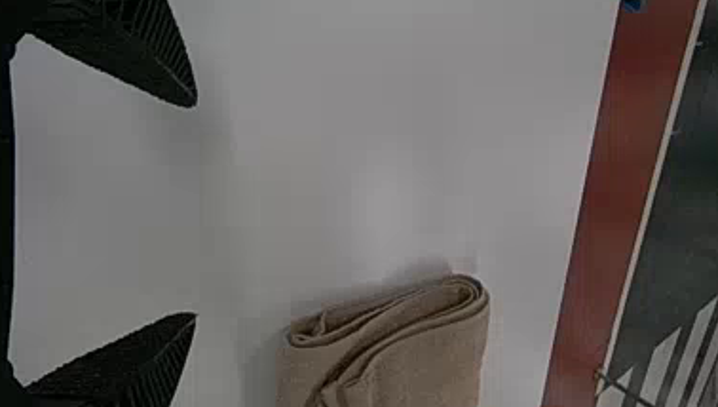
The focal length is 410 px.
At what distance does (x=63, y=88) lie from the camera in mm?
200

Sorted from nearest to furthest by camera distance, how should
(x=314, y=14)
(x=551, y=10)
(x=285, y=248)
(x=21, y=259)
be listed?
1. (x=21, y=259)
2. (x=314, y=14)
3. (x=285, y=248)
4. (x=551, y=10)

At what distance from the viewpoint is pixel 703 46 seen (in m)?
2.448

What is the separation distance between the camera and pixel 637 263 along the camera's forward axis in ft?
9.231

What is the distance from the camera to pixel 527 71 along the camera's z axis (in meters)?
0.383

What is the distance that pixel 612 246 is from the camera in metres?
2.514

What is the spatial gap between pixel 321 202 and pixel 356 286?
8.5 centimetres

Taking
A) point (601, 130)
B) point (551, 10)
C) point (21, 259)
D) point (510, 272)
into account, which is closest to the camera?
point (21, 259)

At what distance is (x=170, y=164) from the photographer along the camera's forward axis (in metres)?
0.237

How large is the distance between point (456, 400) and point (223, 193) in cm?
31.4

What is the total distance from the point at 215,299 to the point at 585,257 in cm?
251.6

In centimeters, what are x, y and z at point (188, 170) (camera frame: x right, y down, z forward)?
(-10.1, -2.0, 24.4)

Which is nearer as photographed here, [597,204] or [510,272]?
[510,272]

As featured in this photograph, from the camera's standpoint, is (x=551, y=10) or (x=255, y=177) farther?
(x=551, y=10)

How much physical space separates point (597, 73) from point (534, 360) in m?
0.385

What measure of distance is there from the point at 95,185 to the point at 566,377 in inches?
123.22

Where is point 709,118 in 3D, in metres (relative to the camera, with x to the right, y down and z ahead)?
(2.418, -0.583, 2.816)

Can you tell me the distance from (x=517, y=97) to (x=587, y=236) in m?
2.233

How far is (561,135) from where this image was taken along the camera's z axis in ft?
1.462

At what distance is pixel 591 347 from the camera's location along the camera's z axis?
277.6 cm

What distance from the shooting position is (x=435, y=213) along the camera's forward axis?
0.372 m

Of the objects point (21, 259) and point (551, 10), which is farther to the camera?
point (551, 10)

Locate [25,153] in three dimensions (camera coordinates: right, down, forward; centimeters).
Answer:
(-16.3, -2.5, 19.9)
